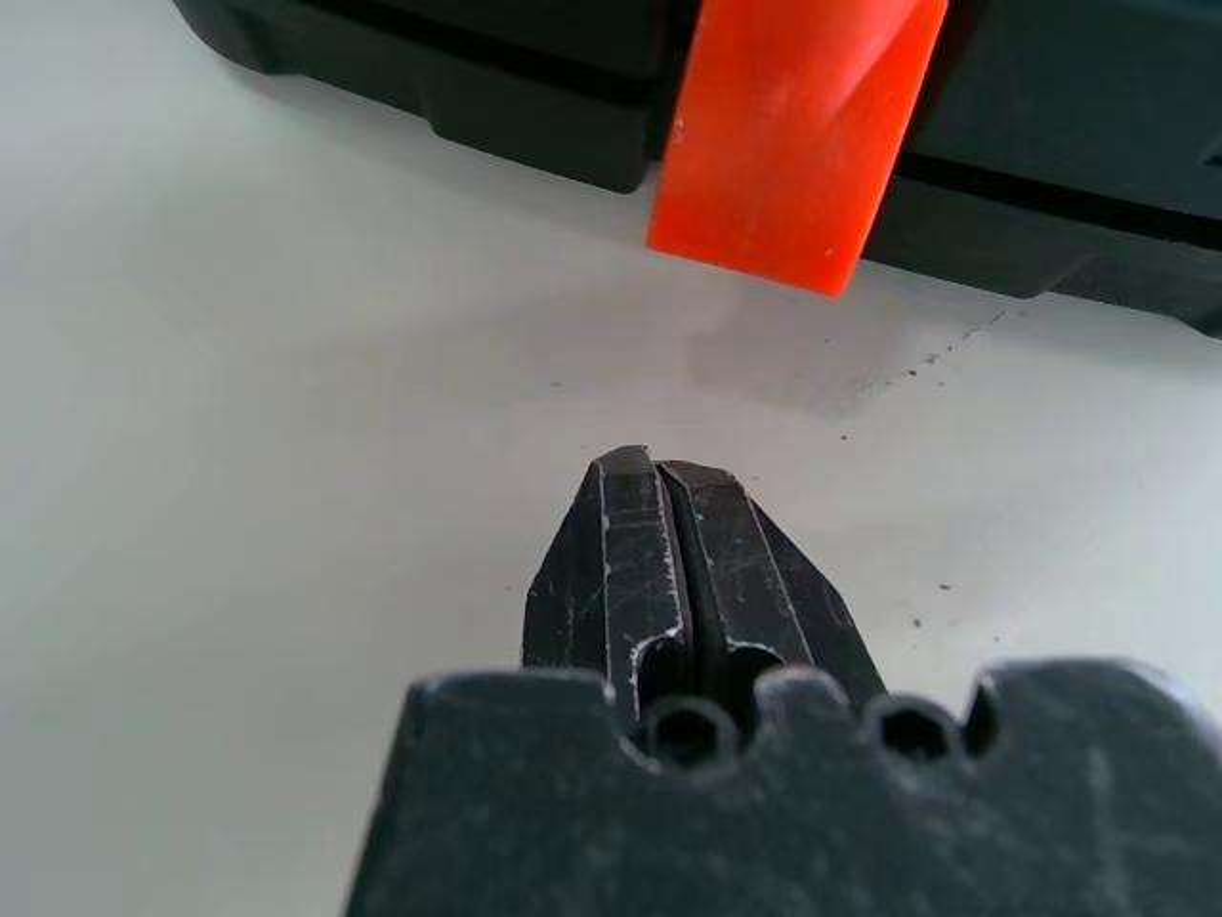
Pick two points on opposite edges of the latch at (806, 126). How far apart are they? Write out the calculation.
Real size ≈ 2.8 cm
Endpoints: (680, 93), (898, 151)
Apparent size = √((898 − 680)² + (151 − 93)²) = 226 px
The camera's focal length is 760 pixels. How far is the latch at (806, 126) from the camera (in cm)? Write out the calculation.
Depth = focal length × real size ÷ apparent size = 760 × 2.8 ÷ 226 = 9.4 cm
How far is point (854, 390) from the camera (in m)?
0.133
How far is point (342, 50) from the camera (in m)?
0.126
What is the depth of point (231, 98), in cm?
14.7
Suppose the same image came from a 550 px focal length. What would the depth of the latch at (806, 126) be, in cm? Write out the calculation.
Depth = focal length × real size ÷ apparent size = 550 × 2.8 ÷ 226 = 6.8 cm
